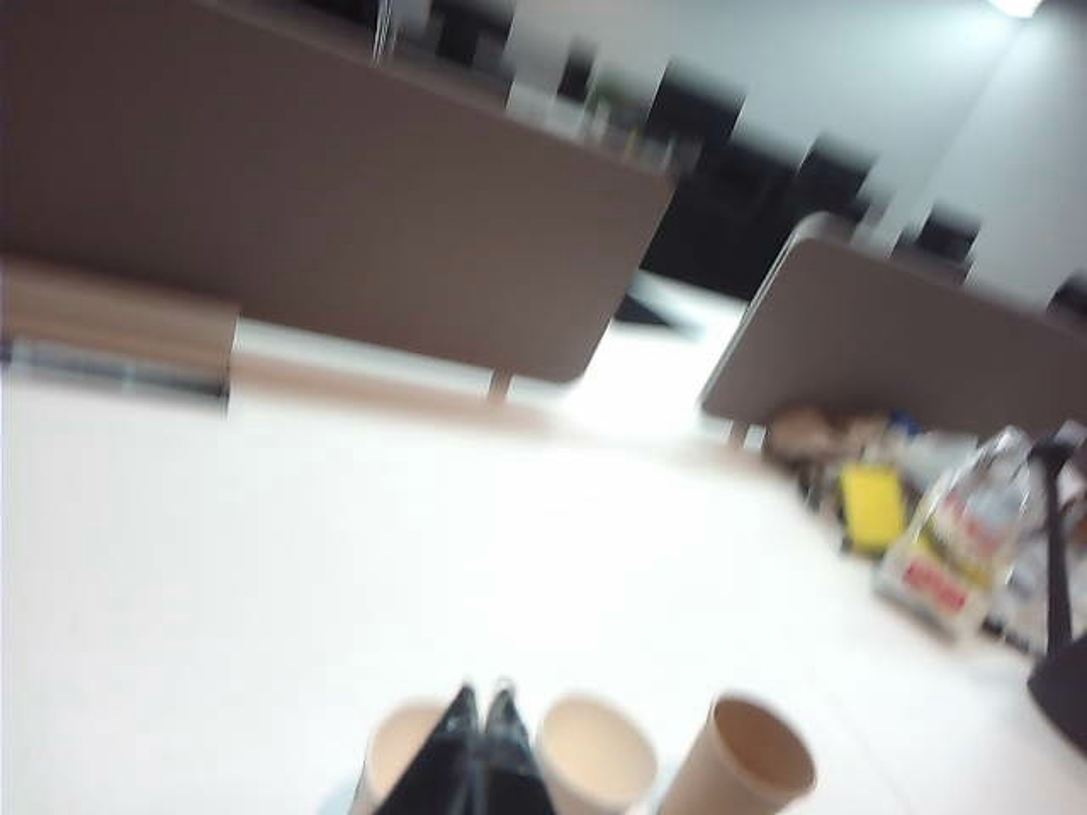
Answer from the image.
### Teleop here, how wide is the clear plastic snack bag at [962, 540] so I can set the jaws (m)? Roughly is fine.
0.13

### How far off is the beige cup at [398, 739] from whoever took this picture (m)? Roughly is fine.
0.40

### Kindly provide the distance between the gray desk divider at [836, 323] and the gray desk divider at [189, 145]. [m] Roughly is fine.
0.81

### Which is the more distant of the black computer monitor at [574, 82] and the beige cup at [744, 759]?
black computer monitor

